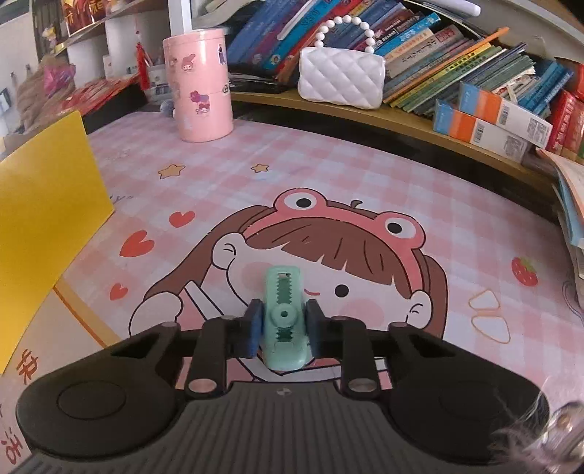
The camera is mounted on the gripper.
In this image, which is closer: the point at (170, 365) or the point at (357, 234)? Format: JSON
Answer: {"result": "point at (170, 365)"}
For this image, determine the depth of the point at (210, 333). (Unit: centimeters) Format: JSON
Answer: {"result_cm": 8.2}
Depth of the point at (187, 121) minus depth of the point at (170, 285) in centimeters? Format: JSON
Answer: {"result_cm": 15.7}
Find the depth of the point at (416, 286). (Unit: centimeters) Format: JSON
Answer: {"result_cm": 18.3}
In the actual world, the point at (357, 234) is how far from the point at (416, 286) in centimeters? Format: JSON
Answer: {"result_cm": 6.7}
